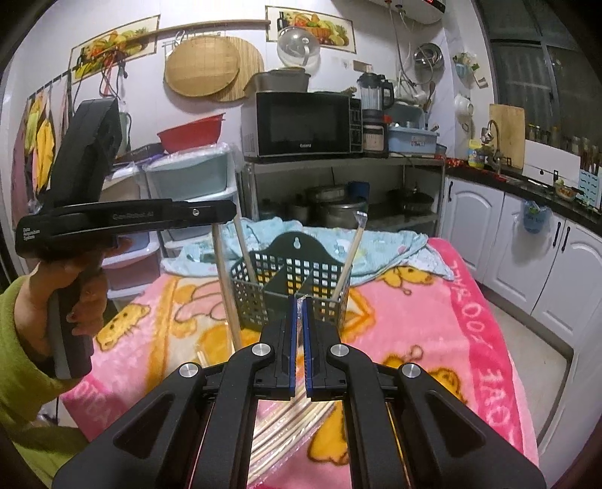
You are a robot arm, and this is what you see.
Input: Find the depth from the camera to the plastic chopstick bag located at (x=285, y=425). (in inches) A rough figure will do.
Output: 9in
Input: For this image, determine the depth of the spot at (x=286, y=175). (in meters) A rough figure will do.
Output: 1.22m
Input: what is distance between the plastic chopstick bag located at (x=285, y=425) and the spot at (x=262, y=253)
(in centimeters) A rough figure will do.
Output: 27cm
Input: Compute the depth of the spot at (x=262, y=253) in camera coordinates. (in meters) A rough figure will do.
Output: 0.38m
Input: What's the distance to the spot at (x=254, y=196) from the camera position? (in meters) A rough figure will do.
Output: 0.82m
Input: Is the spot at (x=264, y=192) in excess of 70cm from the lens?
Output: Yes
